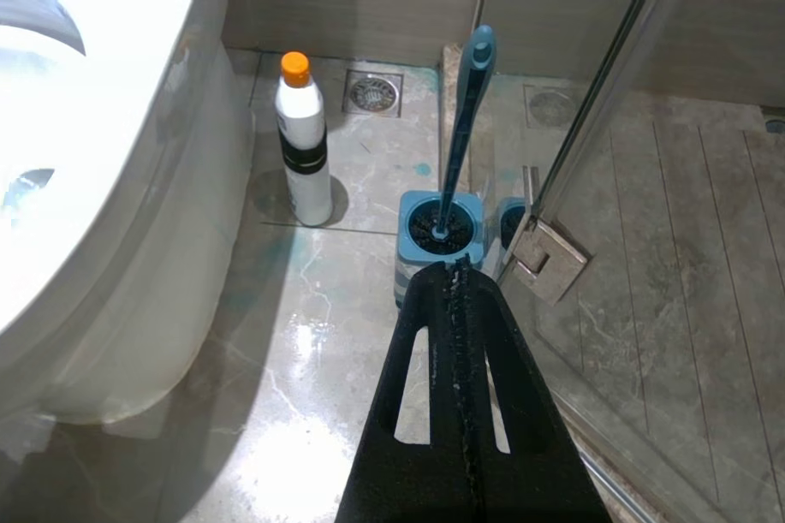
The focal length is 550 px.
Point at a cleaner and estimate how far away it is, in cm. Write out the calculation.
Location: (302, 136)
Endpoints: (280, 142), (326, 135)
Span in the image = √((326 - 280)² + (142 - 135)²) = 47 px
Actual span ≈ 5.8 cm
Distance = focal length · actual span / span in the image = 550 · 5.8 / 47 = 67.9 cm
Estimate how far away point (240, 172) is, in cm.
87.2
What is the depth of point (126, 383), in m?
0.60
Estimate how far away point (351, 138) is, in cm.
92.3
